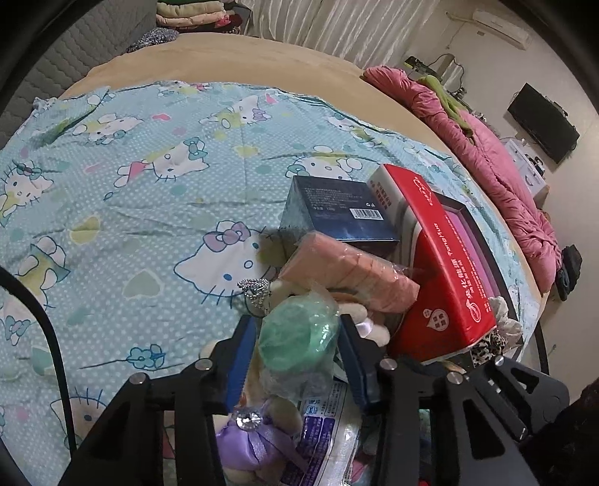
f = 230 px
### Estimate the real-world distance between the purple dress at (251, 437) and the dark blue box at (337, 213). (Unit: cm) Roughly is fine. Format: JSON
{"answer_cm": 16}

### Based on this photo, what's the distance between the red tissue box at (434, 261) and the Hello Kitty sheet at (142, 209) (cm)? Roughly is fine. Format: JSON
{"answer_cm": 25}

### Which would the camera see as farther away: the dark blue box at (337, 213) or the purple dress at (251, 437)? Format: JSON
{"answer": "dark blue box"}

